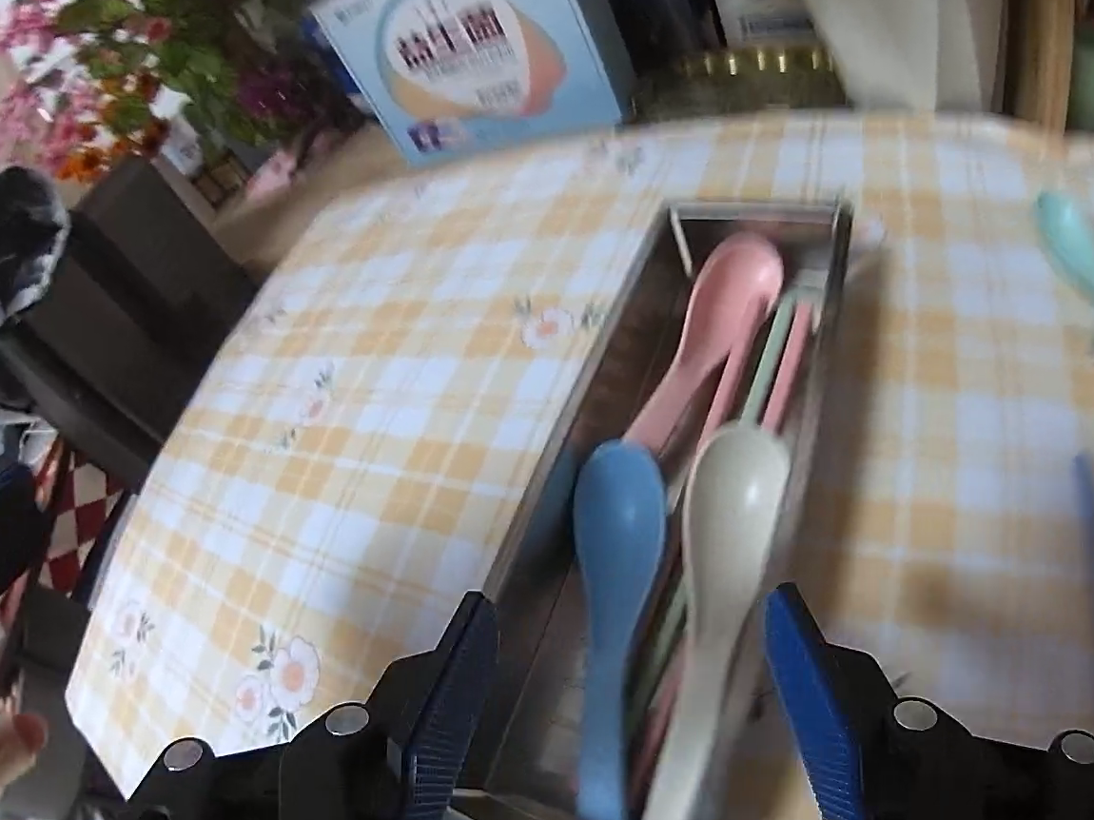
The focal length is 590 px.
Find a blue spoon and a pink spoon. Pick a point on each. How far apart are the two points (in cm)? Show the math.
Blue spoon: pixel (622, 495), depth ≈ 21.9 cm
Pink spoon: pixel (738, 284), depth ≈ 26.5 cm
Offset in the image plane ≈ 11.0 cm
Depth offset = 26.5 - 21.9 = 4.6 cm
Total distance = √(offset in the image plane² + depth offset²) = √(11.0² + 4.6²) = 11.9 cm
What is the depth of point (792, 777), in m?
0.169
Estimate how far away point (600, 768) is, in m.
0.171
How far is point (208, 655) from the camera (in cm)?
27.1
